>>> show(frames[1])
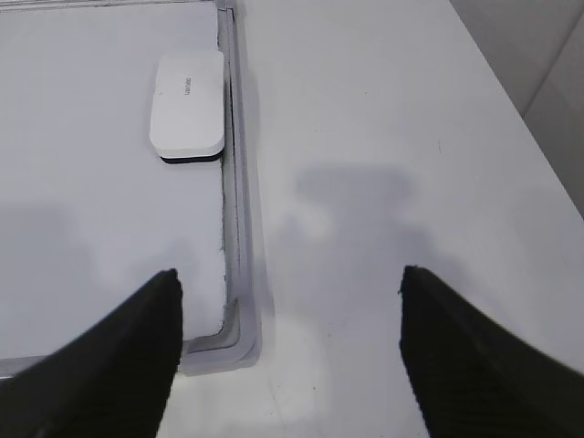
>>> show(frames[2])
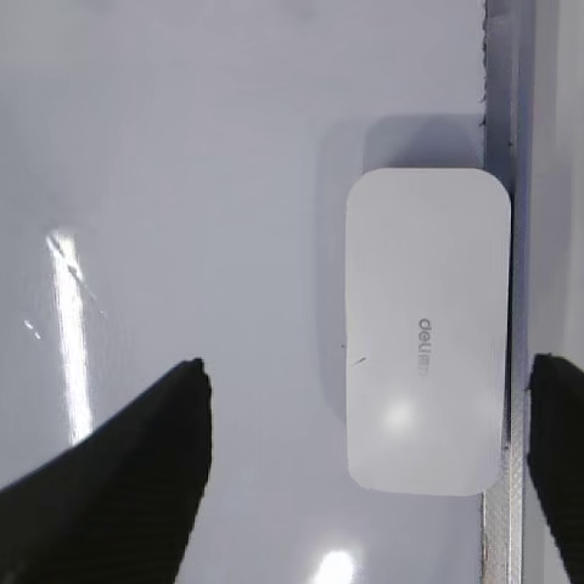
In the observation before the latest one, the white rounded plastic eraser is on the left.
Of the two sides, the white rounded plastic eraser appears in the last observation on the right.
